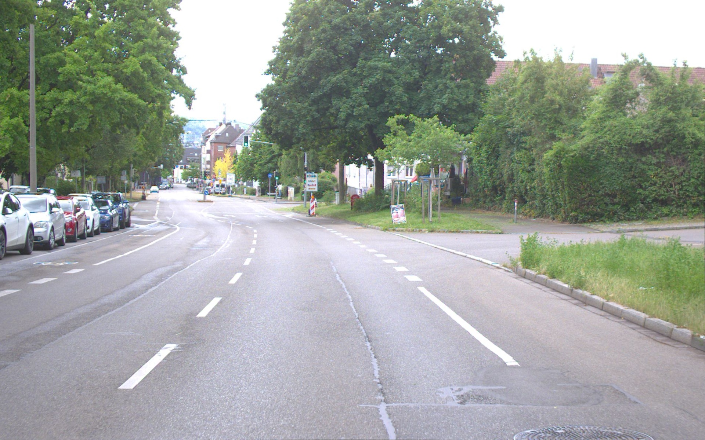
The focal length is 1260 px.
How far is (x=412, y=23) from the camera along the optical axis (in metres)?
78.5

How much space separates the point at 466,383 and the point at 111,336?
4.90 metres

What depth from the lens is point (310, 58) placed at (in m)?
71.6

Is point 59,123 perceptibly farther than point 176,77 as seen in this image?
No

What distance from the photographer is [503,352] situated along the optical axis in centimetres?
1257

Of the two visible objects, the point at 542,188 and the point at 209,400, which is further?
the point at 542,188

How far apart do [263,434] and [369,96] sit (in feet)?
200

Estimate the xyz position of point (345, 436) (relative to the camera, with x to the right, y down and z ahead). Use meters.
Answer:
(-0.03, 1.42, 8.16)

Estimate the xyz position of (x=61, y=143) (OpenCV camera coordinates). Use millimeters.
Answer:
(-13388, -3304, 58302)

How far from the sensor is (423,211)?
58673mm

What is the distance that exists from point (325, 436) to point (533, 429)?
4.51ft

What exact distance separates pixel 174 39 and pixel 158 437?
52.2 m

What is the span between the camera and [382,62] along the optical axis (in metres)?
69.2

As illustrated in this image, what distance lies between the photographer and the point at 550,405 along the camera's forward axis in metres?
9.39

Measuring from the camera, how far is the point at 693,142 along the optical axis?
4692cm

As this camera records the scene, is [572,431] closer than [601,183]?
Yes

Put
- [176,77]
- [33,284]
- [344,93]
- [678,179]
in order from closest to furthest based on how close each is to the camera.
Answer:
[33,284] → [678,179] → [176,77] → [344,93]

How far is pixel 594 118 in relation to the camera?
51633 mm

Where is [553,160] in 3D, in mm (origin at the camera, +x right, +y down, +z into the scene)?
(8498, -2310, 52581)

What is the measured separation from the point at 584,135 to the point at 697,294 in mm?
35937

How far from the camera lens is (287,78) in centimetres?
6980

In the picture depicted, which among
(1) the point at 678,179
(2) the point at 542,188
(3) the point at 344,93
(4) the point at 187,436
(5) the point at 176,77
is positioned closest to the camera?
(4) the point at 187,436

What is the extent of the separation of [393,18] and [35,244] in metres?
42.7
